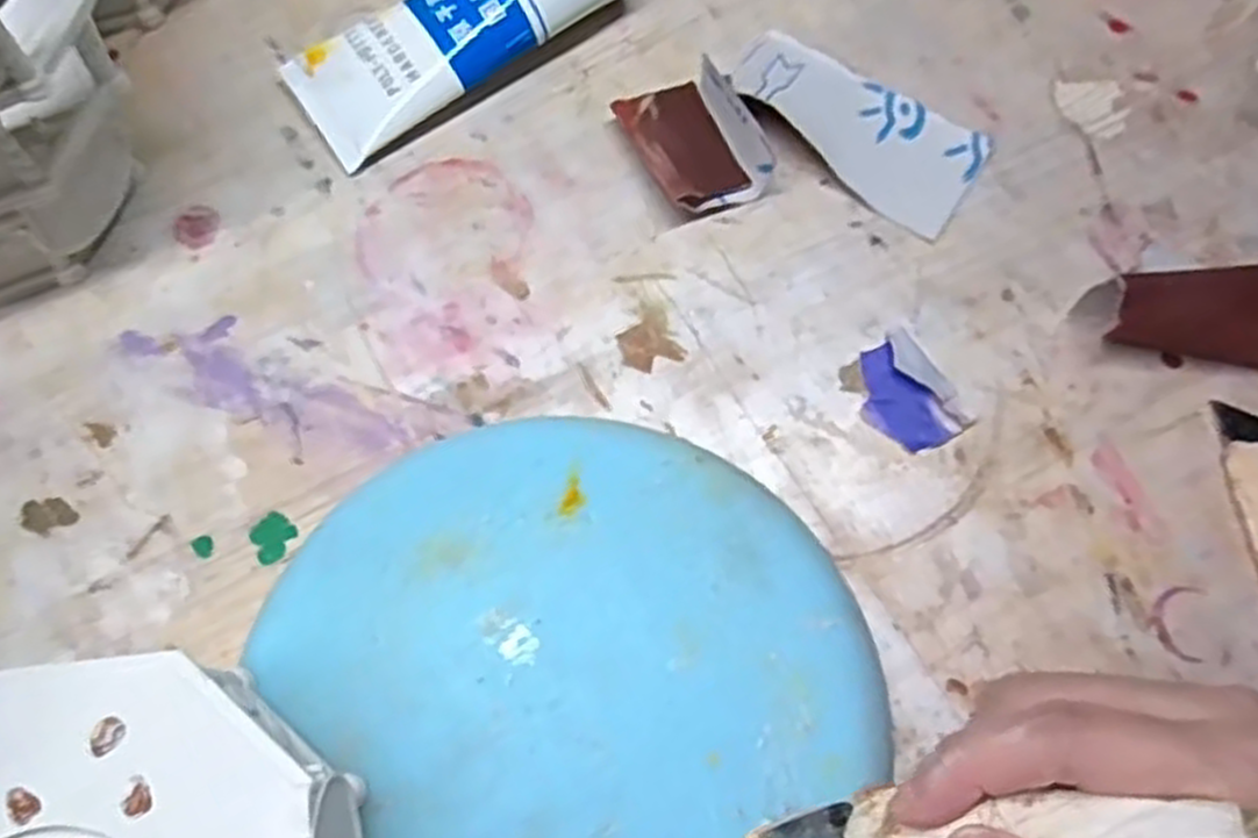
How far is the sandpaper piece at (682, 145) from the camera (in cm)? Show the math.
Endpoints: (666, 88), (733, 207)
Physical size: about 4.9 cm
Apparent size = sqrt((733 - 666)^2 + (207 - 88)^2) = 137 px
Focal length: about 930 px
Depth = focal length * physical size / apparent size = 930 * 4.9 / 137 = 33.3 cm
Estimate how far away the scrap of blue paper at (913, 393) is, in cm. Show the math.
Endpoints: (869, 349), (939, 448)
Physical size: about 4.0 cm
Apparent size = sqrt((939 - 869)^2 + (448 - 349)^2) = 121 px
Depth = focal length * physical size / apparent size = 930 * 4.0 / 121 = 30.7 cm
